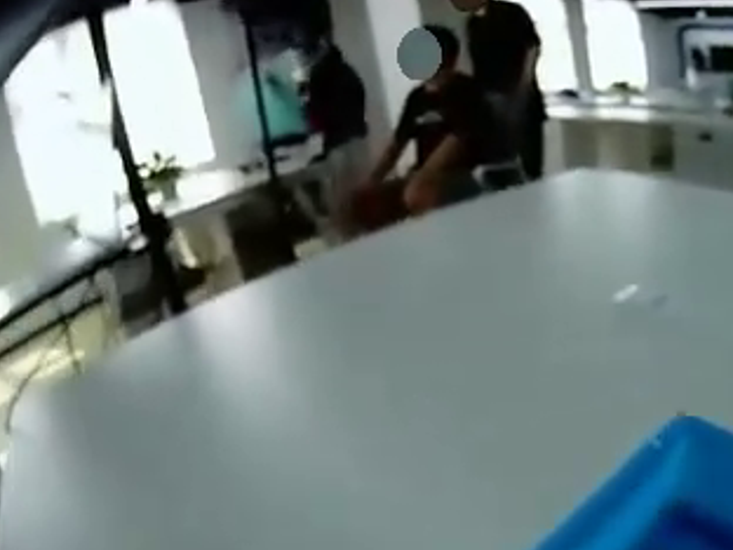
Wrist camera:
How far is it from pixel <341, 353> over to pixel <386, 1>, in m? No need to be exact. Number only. 3.51
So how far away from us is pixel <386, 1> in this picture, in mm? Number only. 3257
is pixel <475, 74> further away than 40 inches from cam Yes
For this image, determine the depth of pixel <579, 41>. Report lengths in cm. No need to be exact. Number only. 452
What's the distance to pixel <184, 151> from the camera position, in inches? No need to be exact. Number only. 134
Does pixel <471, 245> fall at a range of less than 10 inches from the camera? No
